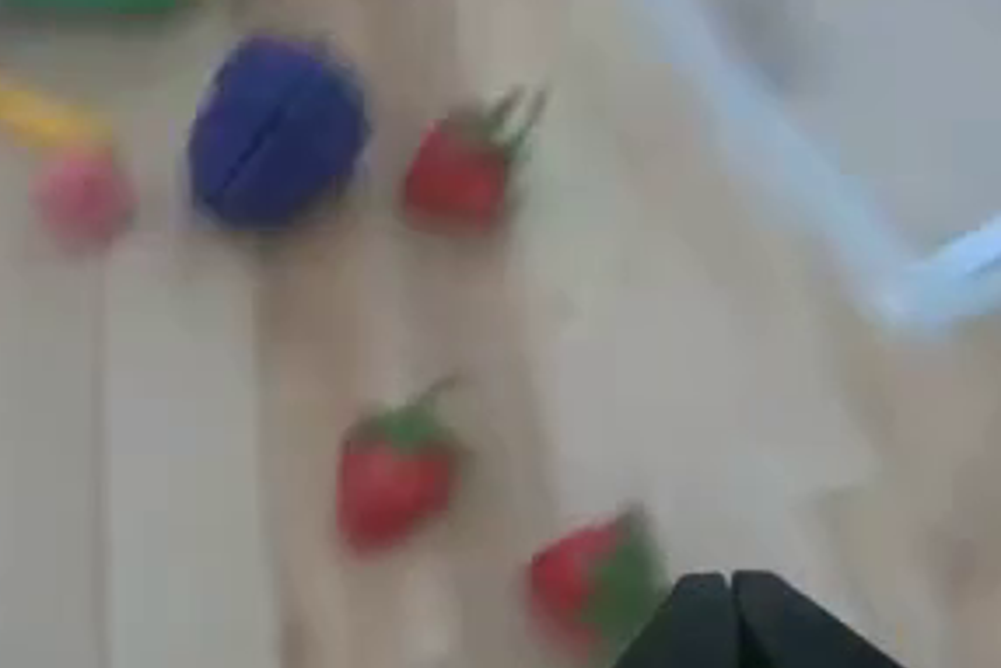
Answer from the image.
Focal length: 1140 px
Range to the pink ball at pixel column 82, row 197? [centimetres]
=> 34.9 cm
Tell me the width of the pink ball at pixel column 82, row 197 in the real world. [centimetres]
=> 2.8 cm
